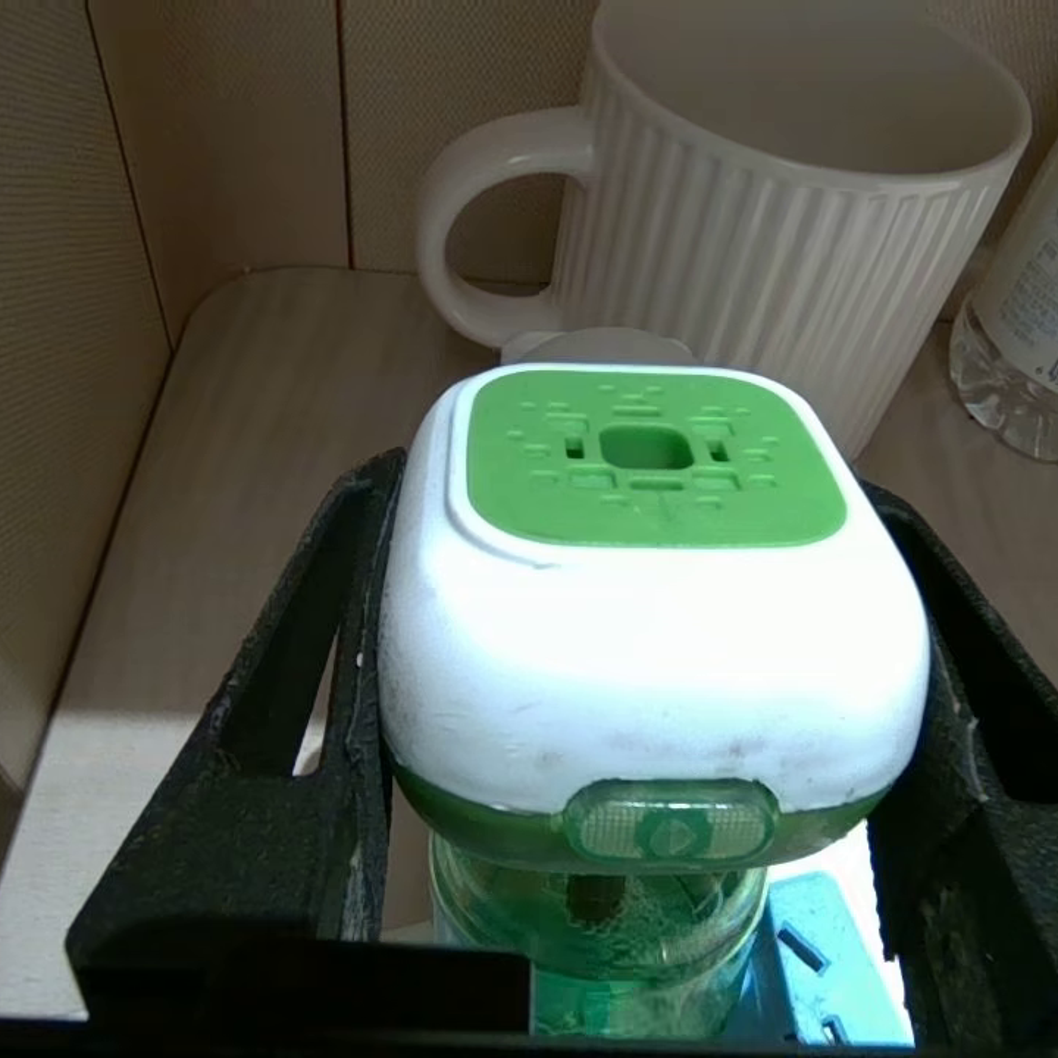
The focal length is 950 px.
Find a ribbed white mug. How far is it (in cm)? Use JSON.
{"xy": [775, 222], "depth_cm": 18.7}
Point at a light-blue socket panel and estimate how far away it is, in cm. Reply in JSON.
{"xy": [813, 942], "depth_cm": 15.2}
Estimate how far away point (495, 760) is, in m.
0.076
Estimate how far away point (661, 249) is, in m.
0.202
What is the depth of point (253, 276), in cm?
29.8
